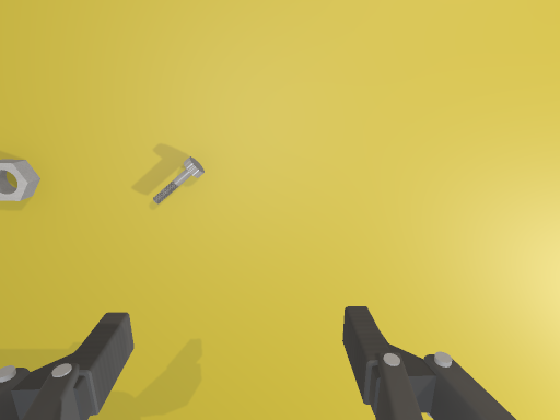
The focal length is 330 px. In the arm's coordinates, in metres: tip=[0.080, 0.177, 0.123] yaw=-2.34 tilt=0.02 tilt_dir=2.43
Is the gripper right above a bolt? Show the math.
Bolt: at (181, 178)
Spot straight below the gripper: (251, 214)
Gap right in the image ≈ -0.046 m
Gap up in the image ≈ 0.030 m
Image right, in the arm's axes = (cos(yaw), sin(yaw)) = (cos(-2.34), sin(-2.34)) = (-0.696, -0.718)
Image up, in the arm's axes = (-sin(yaw), cos(yaw)) = (0.718, -0.696)
Move = gap right × image right + gap up × image up = -0.046 × (-0.696, -0.718) + 0.030 × (0.718, -0.696) = (0.054, 0.012) m
Target = tip + move = (0.080, 0.177) + (0.054, 0.012) = (0.134, 0.189) m
Distance to move = √(0.054² + 0.012²) = 0.055 m
Lined up (within 0.02 m)? 0.055 ≥ 0.02, so no
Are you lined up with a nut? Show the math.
Nut: at (23, 177)
Spot straight below the gripper: (251, 214)
Gap right in the image ≈ -0.148 m
Gap up in the image ≈ 0.034 m
Image right, in the arm's axes = (cos(yaw), sin(yaw)) = (cos(-2.34), sin(-2.34)) = (-0.696, -0.718)
Image up, in the arm's axes = (-sin(yaw), cos(yaw)) = (0.718, -0.696)
Move = gap right × image right + gap up × image up = -0.148 × (-0.696, -0.718) + 0.034 × (0.718, -0.696) = (0.127, 0.083) m
Target = tip + move = (0.080, 0.177) + (0.127, 0.083) = (0.207, 0.260) m
Distance to move = √(0.127² + 0.083²) = 0.152 m
Lined up (within 0.02 m)? 0.152 ≥ 0.02, so no
